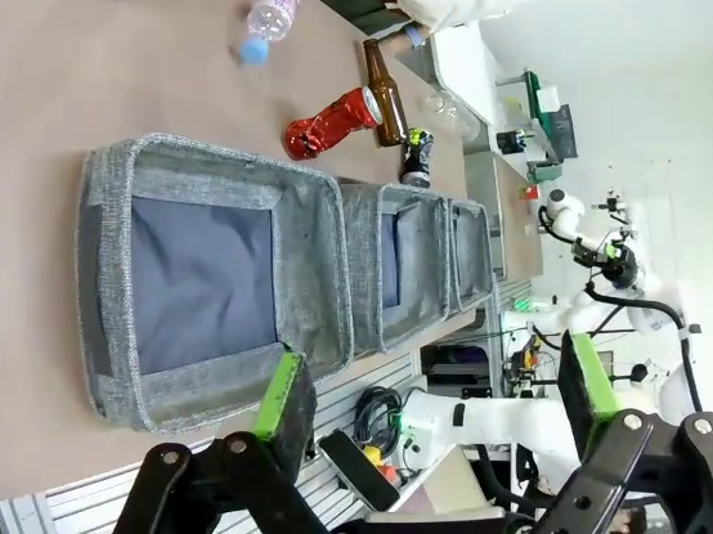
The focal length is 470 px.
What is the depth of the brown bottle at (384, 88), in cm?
84.2
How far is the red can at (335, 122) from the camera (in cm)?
59.2
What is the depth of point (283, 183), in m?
0.527
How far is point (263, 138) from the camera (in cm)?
55.5
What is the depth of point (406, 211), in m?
0.813
